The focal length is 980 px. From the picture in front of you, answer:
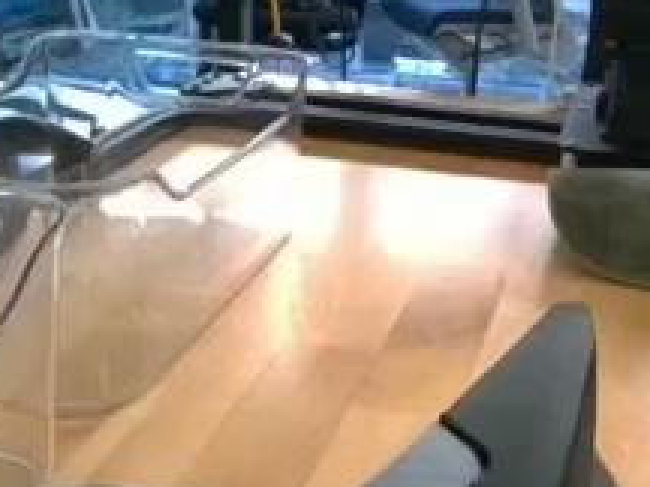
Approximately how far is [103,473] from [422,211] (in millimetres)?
311

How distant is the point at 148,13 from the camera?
322.8cm

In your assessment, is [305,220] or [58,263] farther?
[305,220]

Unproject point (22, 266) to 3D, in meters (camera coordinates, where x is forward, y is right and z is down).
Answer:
(0.374, -0.103, 0.007)

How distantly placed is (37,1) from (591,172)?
2810 millimetres

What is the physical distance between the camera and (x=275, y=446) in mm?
419

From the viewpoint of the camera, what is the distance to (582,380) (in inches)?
3.23

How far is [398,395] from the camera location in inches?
17.78

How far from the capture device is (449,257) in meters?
0.590

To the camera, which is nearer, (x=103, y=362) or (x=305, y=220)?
(x=103, y=362)

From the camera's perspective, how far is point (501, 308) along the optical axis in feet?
1.729

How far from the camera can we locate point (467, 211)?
2.160 ft

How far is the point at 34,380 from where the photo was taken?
0.408 metres

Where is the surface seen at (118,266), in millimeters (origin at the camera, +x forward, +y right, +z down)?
(428, -81, 8)

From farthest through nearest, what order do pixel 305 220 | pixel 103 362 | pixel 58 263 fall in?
pixel 305 220
pixel 103 362
pixel 58 263

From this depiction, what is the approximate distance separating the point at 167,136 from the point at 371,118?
0.157 meters

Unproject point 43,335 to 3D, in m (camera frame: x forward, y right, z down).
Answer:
(0.386, -0.098, 0.032)

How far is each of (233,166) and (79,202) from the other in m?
0.137

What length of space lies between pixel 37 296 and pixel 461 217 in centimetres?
33.2

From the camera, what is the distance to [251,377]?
18.48 inches

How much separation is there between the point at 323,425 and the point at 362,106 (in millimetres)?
447

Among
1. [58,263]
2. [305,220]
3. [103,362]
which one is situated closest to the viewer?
[58,263]

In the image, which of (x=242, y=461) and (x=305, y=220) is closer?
(x=242, y=461)
